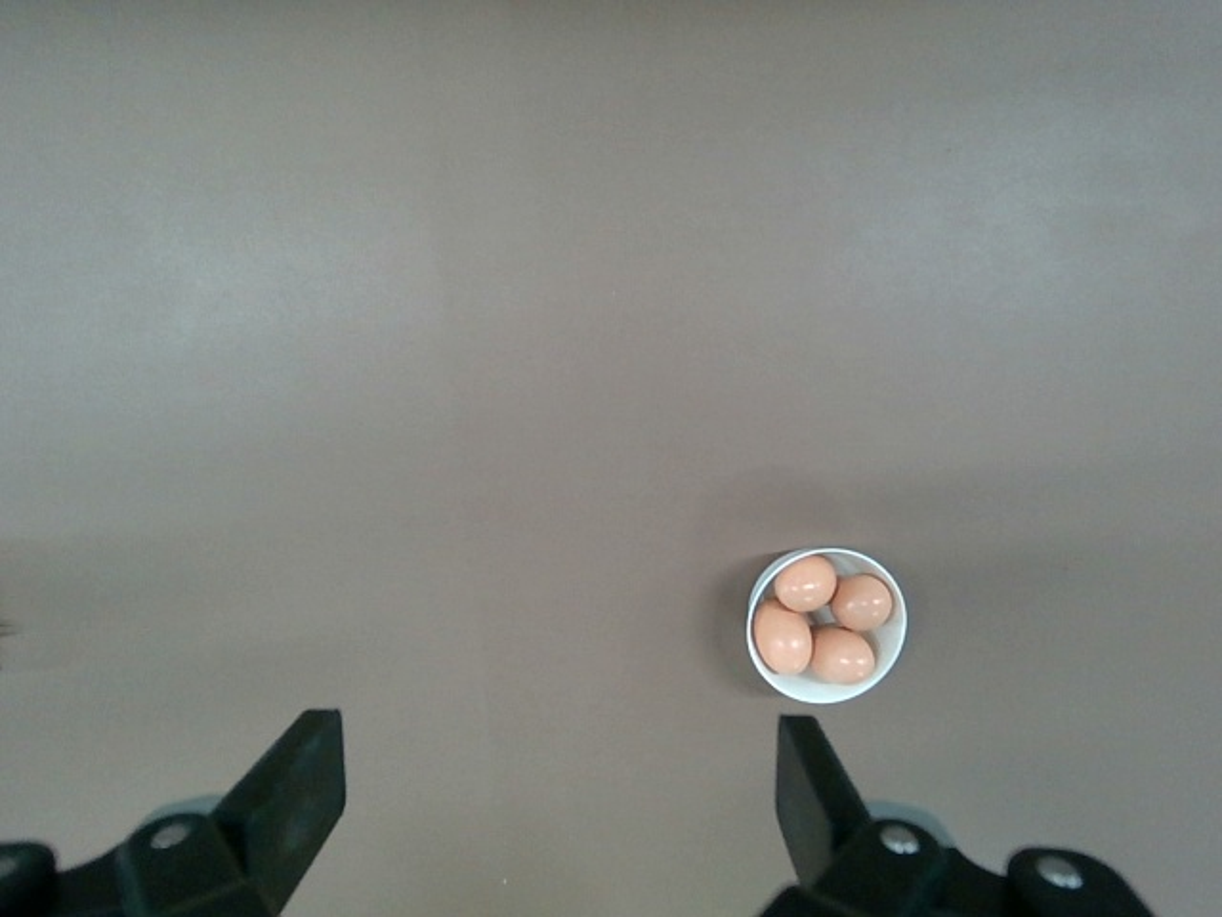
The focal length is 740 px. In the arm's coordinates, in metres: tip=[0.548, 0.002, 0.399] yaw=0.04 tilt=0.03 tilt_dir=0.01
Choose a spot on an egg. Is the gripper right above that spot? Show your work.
Egg: pixel (783, 631)
Going straight down, the gripper lands at: (579, 479)
Gap right in the picture ≈ 0.146 m
Gap up in the picture ≈ -0.107 m
Picture right, in the arm's axes = (cos(yaw), sin(yaw)) = (cos(0.04), sin(0.04)) = (0.999, 0.040)
Picture up, in the arm's axes = (-sin(yaw), cos(yaw)) = (-0.040, 0.999)
Move = gap right × picture right + gap up × picture up = 0.146 × (0.999, 0.040) + (-0.107) × (-0.040, 0.999) = (0.150, -0.101) m
Goal = tip + move = (0.548, 0.002) + (0.150, -0.101) = (0.698, -0.099) m
Length of the move = √(0.150² + (-0.101)²) = 0.181 m
Lined up (within 0.02 m)? 0.181 ≥ 0.02, so no
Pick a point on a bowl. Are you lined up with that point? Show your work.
Bowl: pixel (808, 688)
Going straight down, the gripper lands at: (579, 479)
Gap right in the picture ≈ 0.167 m
Gap up in the picture ≈ -0.154 m
Picture right, in the arm's axes = (cos(yaw), sin(yaw)) = (cos(0.04), sin(0.04)) = (0.999, 0.040)
Picture up, in the arm's axes = (-sin(yaw), cos(yaw)) = (-0.040, 0.999)
Move = gap right × picture right + gap up × picture up = 0.167 × (0.999, 0.040) + (-0.154) × (-0.040, 0.999) = (0.173, -0.147) m
Goal = tip + move = (0.548, 0.002) + (0.173, -0.147) = (0.721, -0.145) m
Length of the move = √(0.173² + (-0.147)²) = 0.227 m
Lined up (within 0.02 m)? 0.227 ≥ 0.02, so no
